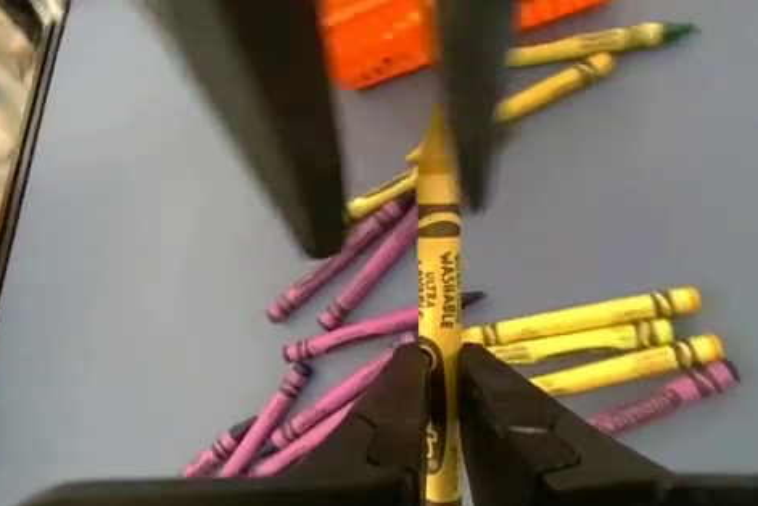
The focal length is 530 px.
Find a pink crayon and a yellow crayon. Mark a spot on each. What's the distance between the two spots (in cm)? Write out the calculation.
Pink crayon: pixel (369, 231), depth ~ 23.2 cm
Yellow crayon: pixel (644, 363), depth ~ 17.5 cm
Gap across the image ~ 10.7 cm
Depth gap = 23.2 - 17.5 = 5.7 cm
Total distance = sqrt(gap across the image**2 + depth gap**2) = sqrt(10.7**2 + 5.7**2) = 12.1 cm
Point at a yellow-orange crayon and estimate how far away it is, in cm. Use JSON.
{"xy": [436, 171], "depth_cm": 9.8}
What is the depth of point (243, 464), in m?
0.23
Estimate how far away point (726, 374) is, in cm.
16.6
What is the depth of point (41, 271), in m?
0.33
